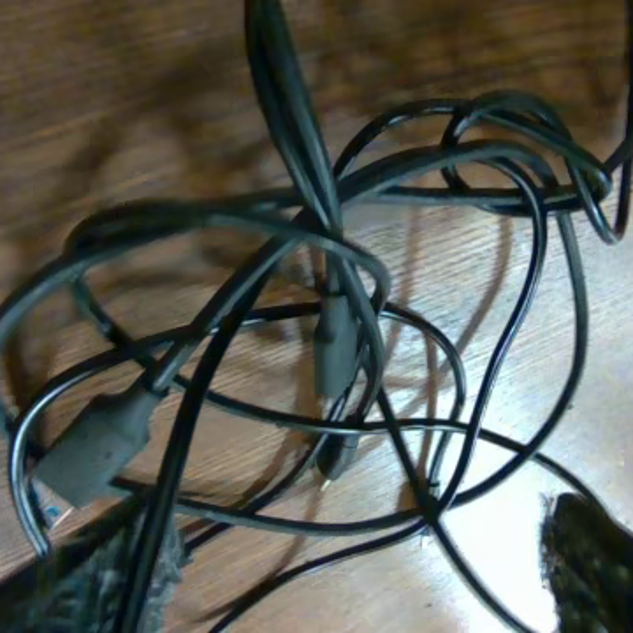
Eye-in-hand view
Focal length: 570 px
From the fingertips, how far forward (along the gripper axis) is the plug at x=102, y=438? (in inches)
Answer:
1.3 in.
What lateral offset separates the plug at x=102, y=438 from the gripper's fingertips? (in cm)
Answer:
Left: 6.0 cm.
